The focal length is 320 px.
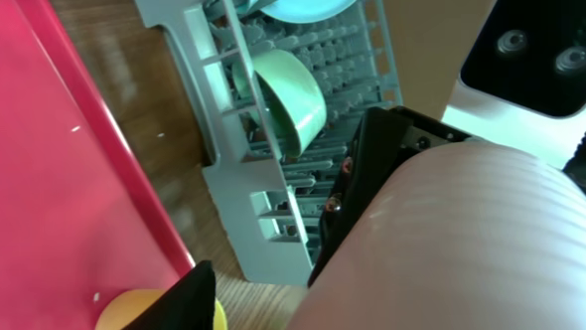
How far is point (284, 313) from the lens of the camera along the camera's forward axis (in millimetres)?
459

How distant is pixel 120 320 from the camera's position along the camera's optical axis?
0.24 metres

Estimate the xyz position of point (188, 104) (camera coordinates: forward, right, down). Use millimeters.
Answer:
(349, -115, -66)

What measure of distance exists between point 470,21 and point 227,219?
23.65 inches

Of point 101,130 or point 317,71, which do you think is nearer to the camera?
point 101,130

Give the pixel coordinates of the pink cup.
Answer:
(445, 250)

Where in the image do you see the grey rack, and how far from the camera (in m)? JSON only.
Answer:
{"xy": [265, 230], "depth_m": 0.353}

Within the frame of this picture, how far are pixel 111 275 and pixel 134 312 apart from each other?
0.05m

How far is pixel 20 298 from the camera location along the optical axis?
8.47 inches

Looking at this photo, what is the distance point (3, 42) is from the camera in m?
0.22

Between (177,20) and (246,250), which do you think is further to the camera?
(246,250)

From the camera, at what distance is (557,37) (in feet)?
0.34

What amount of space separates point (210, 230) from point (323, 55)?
36.6 cm

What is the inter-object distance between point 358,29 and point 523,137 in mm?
582

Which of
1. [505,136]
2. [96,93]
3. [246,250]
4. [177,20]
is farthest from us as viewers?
[246,250]

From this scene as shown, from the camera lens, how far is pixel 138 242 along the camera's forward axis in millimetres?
287

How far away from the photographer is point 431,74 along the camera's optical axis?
0.69 meters

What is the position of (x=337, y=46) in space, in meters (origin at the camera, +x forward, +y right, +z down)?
(0.611, 0.083, -0.225)

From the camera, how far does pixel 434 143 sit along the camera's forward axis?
136mm
